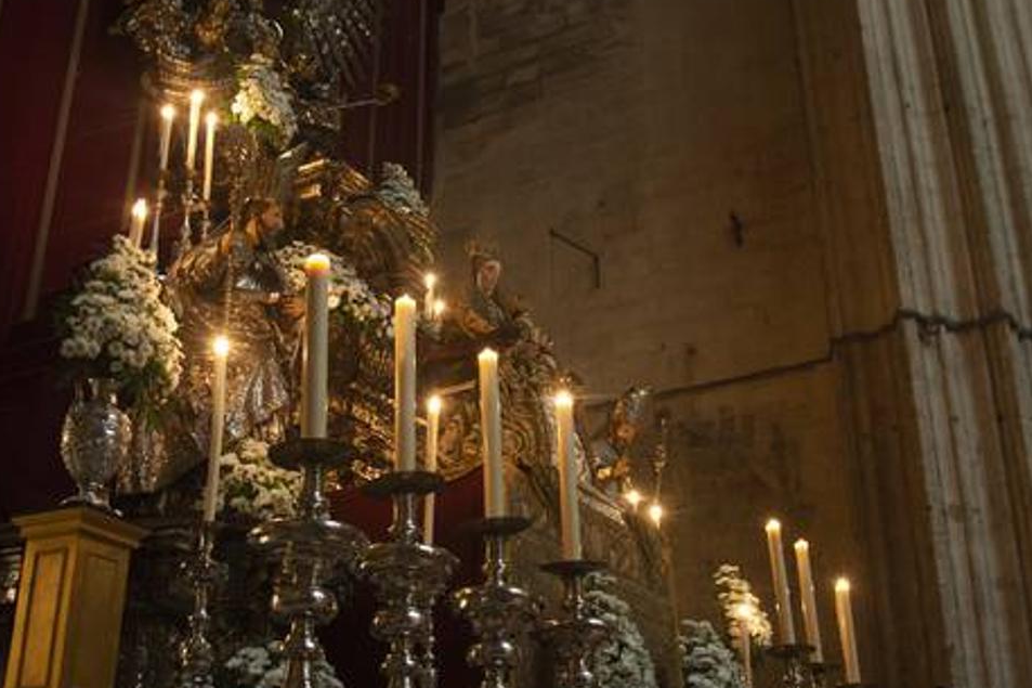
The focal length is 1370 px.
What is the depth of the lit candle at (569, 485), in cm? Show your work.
Opposite edges: (563, 388), (572, 561)
Real size: about 32.7 cm
Size in the image = sqrt((572 - 563)^2 + (561 - 388)^2) = 173 px
Distance from the camera = focal length * real size / size in the image = 1370 * 32.7 / 173 = 259.0 cm
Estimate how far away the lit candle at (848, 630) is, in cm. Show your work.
Opposite edges: (841, 576), (852, 684)
Real size: about 32.5 cm
Size in the image = sqrt((852 - 841)^2 + (684 - 576)^2) = 109 px
Distance from the camera = focal length * real size / size in the image = 1370 * 32.5 / 109 = 408.5 cm
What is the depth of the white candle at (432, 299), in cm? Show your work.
Opposite edges: (432, 272), (432, 320)
Real size: about 17.4 cm
Size in the image = 320 - 272 = 48 px
Distance from the camera = focal length * real size / size in the image = 1370 * 17.4 / 48 = 496.6 cm
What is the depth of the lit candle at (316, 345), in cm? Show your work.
Opposite edges: (318, 253), (315, 439)
Real size: about 28.3 cm
Size in the image = sqrt((318 - 315)^2 + (439 - 253)^2) = 186 px
Distance from the camera = focal length * real size / size in the image = 1370 * 28.3 / 186 = 208.4 cm
